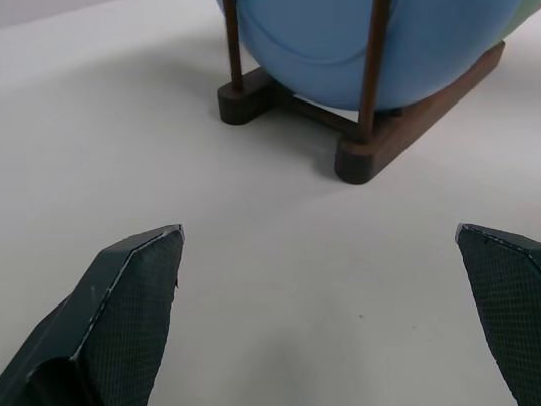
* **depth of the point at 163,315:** 8.7 cm.
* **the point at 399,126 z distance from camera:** 22.6 cm.
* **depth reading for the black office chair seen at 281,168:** Not in view.
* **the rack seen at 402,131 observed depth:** 22.6 cm.
